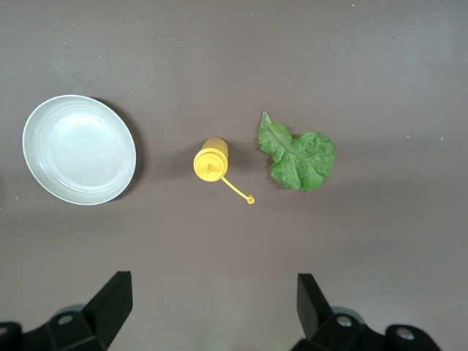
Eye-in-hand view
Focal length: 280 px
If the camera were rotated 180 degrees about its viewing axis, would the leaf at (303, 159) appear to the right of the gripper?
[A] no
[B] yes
A
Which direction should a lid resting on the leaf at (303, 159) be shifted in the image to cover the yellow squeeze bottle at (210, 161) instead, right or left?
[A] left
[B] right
A
